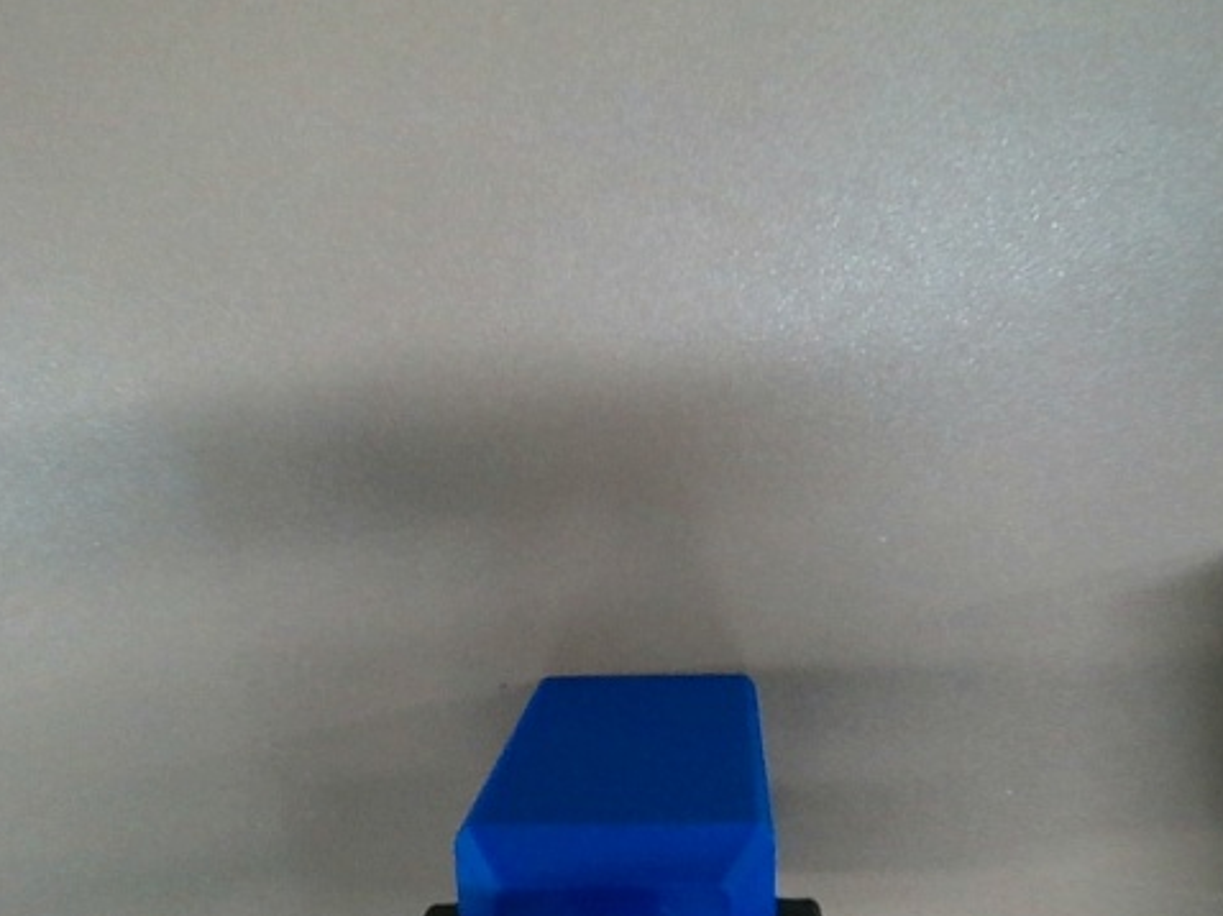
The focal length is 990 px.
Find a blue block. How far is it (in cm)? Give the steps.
Pixel: (615, 853)
Endpoints: (462, 905), (774, 895)
Size in pixels = √((774 - 462)² + (905 - 895)²) = 312 px
Real size ≈ 4.3 cm
Distance from the camera = focal length × real size / size in pixels = 990 × 4.3 / 312 = 13.6 cm
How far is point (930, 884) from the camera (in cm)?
21.3
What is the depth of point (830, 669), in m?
0.203
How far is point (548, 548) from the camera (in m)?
0.198
